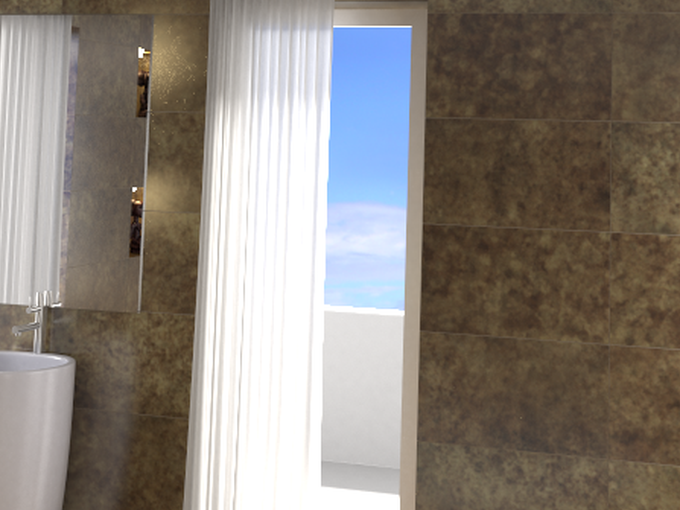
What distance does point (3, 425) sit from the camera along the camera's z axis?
463 centimetres

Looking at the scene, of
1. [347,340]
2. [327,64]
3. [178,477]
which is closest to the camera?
[327,64]

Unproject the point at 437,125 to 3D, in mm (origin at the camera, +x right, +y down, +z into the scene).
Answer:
(330, -436, 4467)

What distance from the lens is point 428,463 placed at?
4.57m

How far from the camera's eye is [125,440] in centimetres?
494

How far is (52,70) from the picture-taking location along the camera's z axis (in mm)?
4946

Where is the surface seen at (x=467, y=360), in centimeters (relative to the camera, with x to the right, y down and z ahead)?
(43, 34, 449)

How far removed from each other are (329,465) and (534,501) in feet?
9.94

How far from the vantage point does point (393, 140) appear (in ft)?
64.4

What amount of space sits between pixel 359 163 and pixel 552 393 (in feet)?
50.0

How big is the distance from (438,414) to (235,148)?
1150 mm

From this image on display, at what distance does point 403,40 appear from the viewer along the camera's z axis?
19515 mm

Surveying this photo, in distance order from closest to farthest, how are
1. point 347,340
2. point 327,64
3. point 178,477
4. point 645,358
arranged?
point 645,358, point 327,64, point 178,477, point 347,340

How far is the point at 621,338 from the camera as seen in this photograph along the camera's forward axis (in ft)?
14.1

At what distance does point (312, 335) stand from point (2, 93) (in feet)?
5.01

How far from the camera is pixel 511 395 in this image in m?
4.45

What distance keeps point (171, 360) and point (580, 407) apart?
1.46 meters

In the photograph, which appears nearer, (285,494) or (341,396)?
(285,494)

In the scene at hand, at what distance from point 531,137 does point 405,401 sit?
3.33 feet

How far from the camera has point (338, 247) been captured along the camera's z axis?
19.6 metres

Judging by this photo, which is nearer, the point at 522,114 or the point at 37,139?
the point at 522,114

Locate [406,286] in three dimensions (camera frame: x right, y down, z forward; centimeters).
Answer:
(23, 10, 465)

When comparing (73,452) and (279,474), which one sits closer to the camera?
(279,474)
